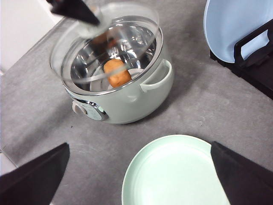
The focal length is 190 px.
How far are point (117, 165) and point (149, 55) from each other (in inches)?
10.50

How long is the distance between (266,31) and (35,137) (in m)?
0.629

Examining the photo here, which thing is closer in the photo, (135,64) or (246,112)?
(246,112)

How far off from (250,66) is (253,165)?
41.6 cm

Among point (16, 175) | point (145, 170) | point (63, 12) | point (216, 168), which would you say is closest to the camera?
point (16, 175)

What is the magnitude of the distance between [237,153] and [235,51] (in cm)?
37.7

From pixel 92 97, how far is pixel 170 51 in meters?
0.292

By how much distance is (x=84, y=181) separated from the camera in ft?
1.367

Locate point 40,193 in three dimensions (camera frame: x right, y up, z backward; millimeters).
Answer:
(-43, -40, -85)

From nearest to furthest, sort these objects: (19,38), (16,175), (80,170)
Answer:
(16,175), (80,170), (19,38)

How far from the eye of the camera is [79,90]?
39.0 cm

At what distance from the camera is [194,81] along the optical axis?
0.473 metres

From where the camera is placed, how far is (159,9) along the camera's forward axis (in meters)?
0.694

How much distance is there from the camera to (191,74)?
48.6cm

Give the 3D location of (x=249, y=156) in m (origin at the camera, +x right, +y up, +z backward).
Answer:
(0.195, -0.096, -0.346)

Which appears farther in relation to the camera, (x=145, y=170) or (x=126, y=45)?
(x=126, y=45)

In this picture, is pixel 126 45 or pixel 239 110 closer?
pixel 239 110

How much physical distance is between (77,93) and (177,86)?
23.8 centimetres

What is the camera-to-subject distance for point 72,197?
404mm

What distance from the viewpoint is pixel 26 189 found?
0.076 metres

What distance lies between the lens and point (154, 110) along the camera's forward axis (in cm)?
46.0

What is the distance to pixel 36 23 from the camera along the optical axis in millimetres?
1413

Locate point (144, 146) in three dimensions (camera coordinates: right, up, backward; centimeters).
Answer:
(0.9, -9.6, -41.8)
